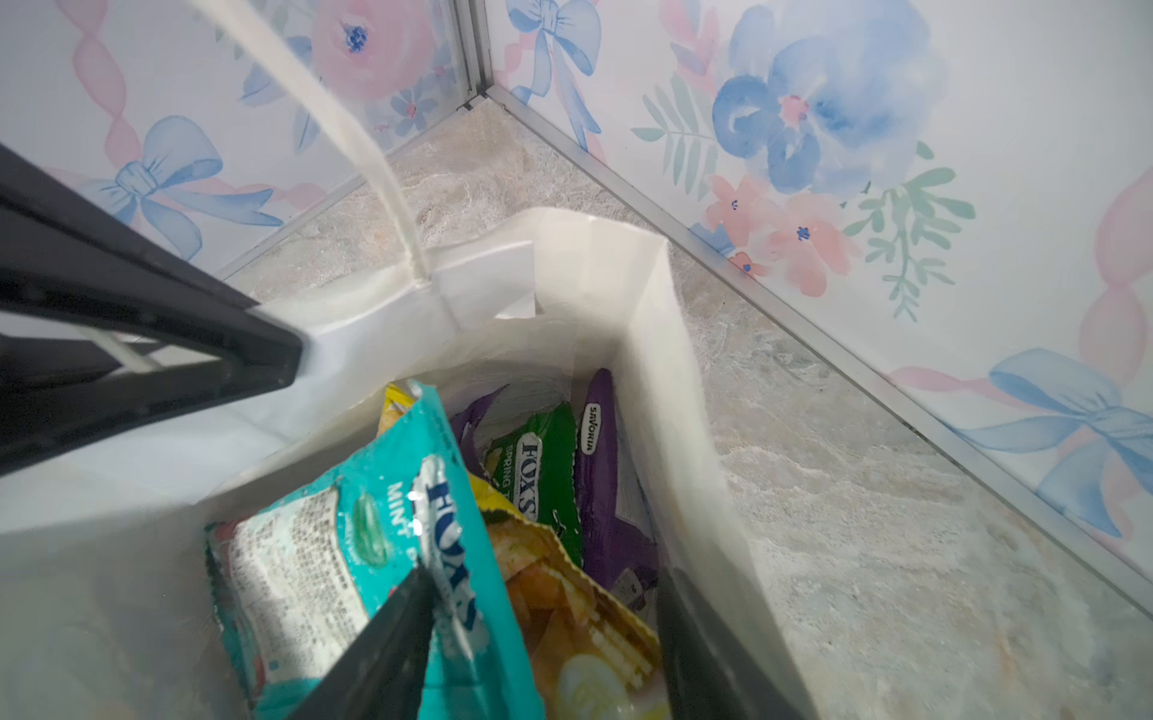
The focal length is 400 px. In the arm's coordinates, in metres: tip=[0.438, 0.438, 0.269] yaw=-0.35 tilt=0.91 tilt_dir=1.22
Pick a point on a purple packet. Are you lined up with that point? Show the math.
Purple packet: at (602, 449)
Spot straight below the gripper: (541, 586)
Gap right in the picture ≈ 0.029 m
Gap up in the picture ≈ 0.052 m
Picture right, in the arm's axes = (cos(yaw), sin(yaw)) = (cos(-0.35), sin(-0.35)) = (0.939, -0.343)
Picture up, in the arm's axes = (-sin(yaw), cos(yaw)) = (0.343, 0.939)
Move = gap right * picture right + gap up * picture up = 0.029 * (0.939, -0.343) + 0.052 * (0.343, 0.939) = (0.045, 0.039) m
New position = tip + move = (0.438, 0.438) + (0.045, 0.039) = (0.483, 0.477) m
Distance to move = sqrt(0.045^2 + 0.039^2) = 0.060 m
Lined up (within 0.02 m)? 0.060 >= 0.02, so no
